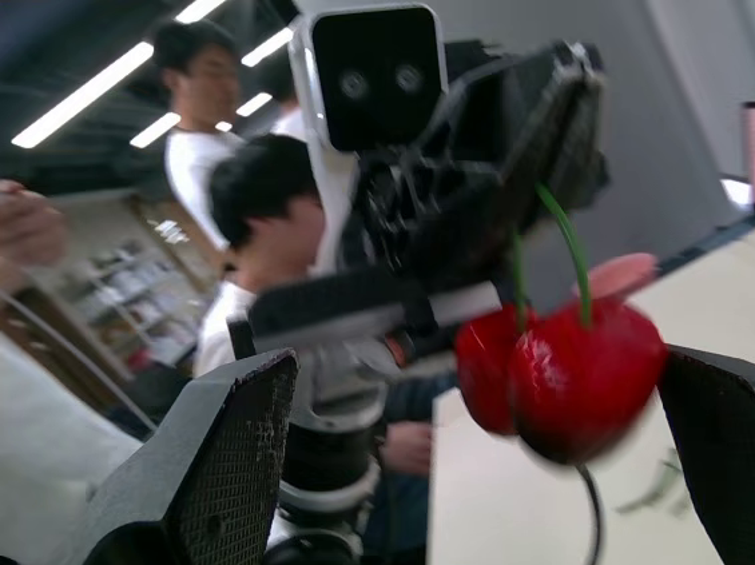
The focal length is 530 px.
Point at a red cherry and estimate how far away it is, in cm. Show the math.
Location: (583, 381)
Opposite edges: (533, 449), (626, 306)
Apparent size = sqrt((626 - 533)^2 + (449 - 306)^2) = 171 px
Real size ≈ 3.0 cm
Depth = focal length * real size / apparent size = 530 * 3.0 / 171 = 9.3 cm
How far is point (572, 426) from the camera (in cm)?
8.7
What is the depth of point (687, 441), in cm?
8.7
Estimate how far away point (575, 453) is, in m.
0.089
